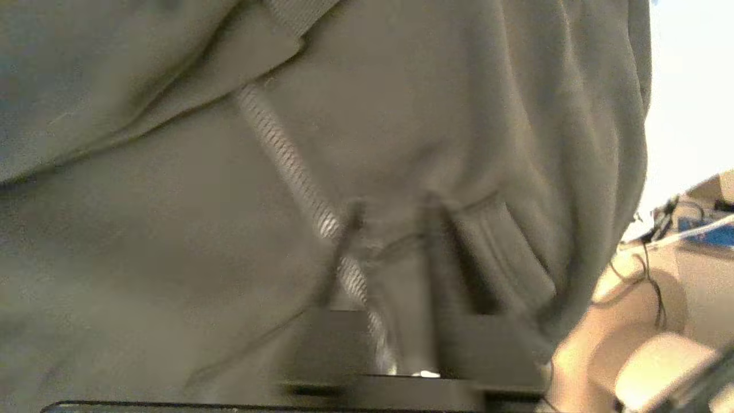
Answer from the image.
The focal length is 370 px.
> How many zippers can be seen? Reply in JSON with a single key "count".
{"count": 1}
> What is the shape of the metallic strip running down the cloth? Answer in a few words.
Long, narrow and nearly straight
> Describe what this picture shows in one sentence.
A tilted close-up of a greyish-green zip-up garment fills most of the view, with blurry dark gripper fingers in front of it and some cables on a pale surface at the right.
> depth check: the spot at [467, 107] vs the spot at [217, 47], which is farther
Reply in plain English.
Between the spot at [217, 47] and the spot at [467, 107], the one that lies farther from the camera is the spot at [467, 107].
